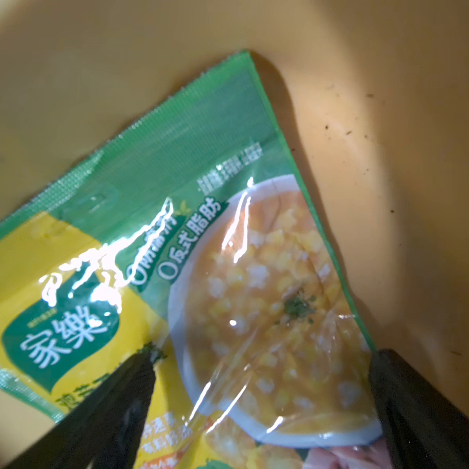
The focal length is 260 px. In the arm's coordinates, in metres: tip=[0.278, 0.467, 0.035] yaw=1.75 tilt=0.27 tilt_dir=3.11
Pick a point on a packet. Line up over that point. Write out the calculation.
Packet: at (169, 249)
Where the gripper would land: (256, 358)
Error right in the image ≈ -0.031 m
Error up in the image ≈ 0.041 m
Image right, in the arm's axes = (cos(yaw), sin(yaw)) = (cos(1.75), sin(1.75)) = (-0.178, 0.984)
Image up, in the arm's axes = (-sin(yaw), cos(yaw)) = (-0.984, -0.178)
Move = error right × image right + error up × image up = -0.031 × (-0.178, 0.984) + 0.041 × (-0.984, -0.178) = (-0.035, -0.038) m
Target = tip + move = (0.278, 0.467) + (-0.035, -0.038) = (0.243, 0.429) m
Distance to move = √((-0.035)² + (-0.038)²) = 0.052 m
Lined up before moving (within 0.02 m)? 0.052 ≥ 0.02, so no
